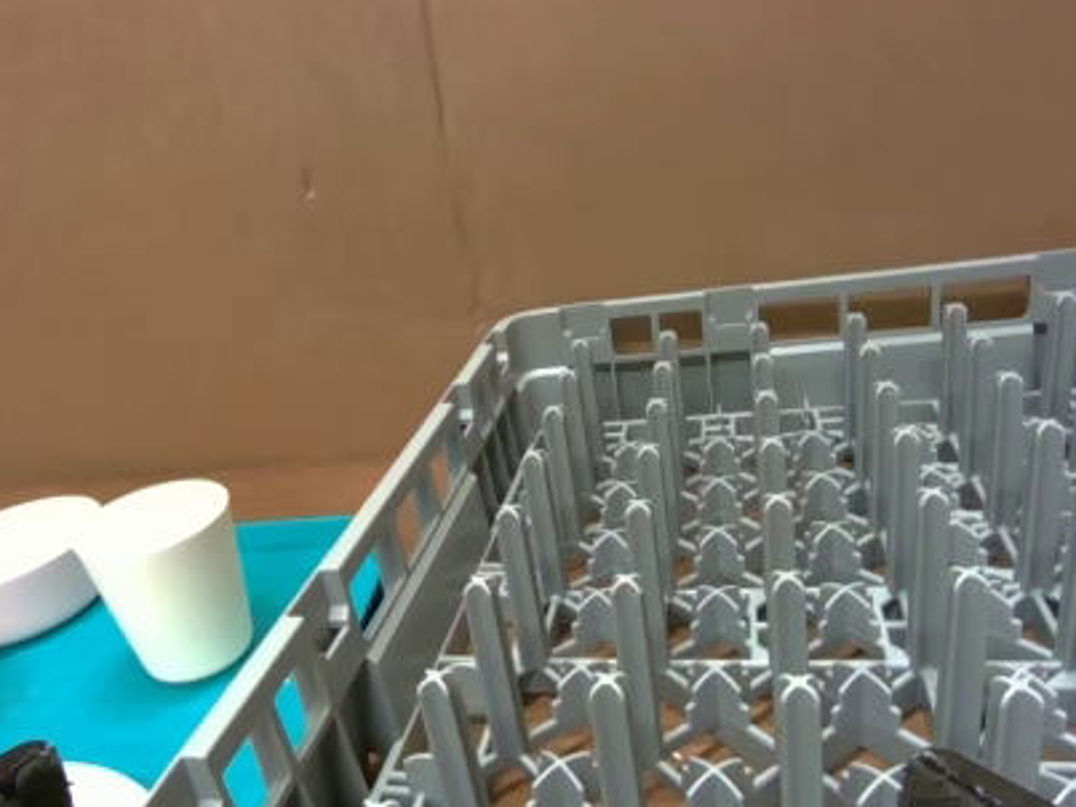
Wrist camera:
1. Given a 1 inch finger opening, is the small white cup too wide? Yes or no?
Yes.
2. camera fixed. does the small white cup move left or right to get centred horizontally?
Right.
